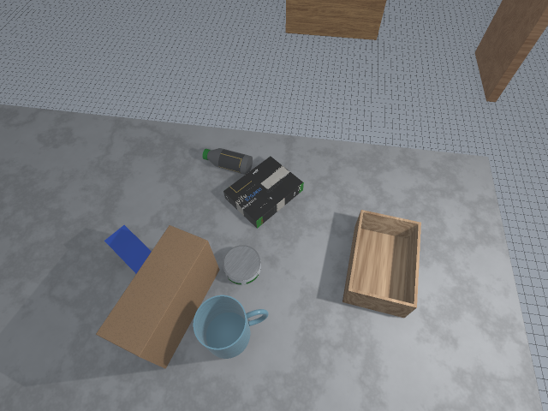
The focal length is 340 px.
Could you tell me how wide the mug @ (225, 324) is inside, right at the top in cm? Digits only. 9.2
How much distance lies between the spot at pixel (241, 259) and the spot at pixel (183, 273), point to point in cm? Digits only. 16.8
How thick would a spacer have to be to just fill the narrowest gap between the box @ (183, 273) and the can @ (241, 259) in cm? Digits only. 1.1
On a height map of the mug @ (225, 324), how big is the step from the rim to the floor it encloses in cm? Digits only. 10.8
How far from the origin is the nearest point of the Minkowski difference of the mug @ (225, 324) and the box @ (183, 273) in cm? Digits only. 3.5
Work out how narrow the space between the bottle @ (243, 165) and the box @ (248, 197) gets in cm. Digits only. 0.9
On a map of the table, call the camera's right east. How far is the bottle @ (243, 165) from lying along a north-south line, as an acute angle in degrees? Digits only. 70
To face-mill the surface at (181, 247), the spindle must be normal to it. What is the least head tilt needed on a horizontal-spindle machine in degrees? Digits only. 90
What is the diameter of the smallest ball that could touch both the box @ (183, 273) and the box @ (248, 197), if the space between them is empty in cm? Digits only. 13.6
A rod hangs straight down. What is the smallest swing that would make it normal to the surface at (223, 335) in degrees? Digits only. 0
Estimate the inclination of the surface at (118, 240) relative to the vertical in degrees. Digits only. 90
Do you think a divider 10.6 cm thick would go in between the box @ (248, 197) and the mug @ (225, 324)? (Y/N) Y
